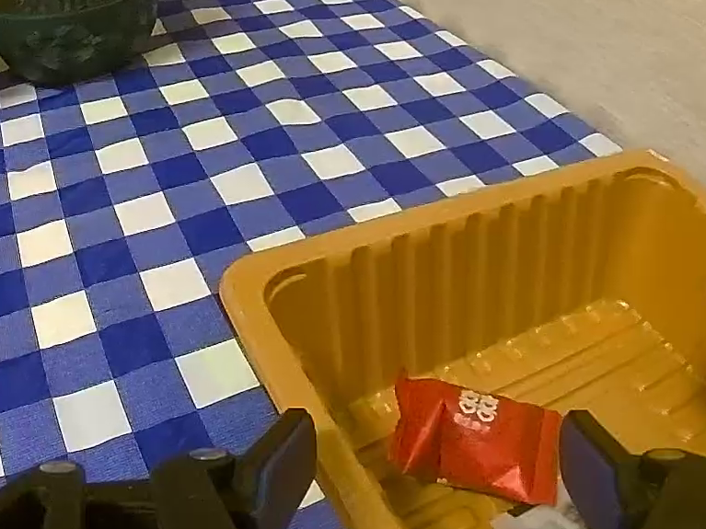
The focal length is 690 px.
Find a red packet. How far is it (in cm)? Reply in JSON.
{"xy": [456, 436], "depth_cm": 22.7}
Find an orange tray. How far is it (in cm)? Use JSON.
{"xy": [562, 291], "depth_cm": 30.6}
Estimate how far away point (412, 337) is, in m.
0.266
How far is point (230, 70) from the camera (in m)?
0.443
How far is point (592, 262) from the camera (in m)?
0.311
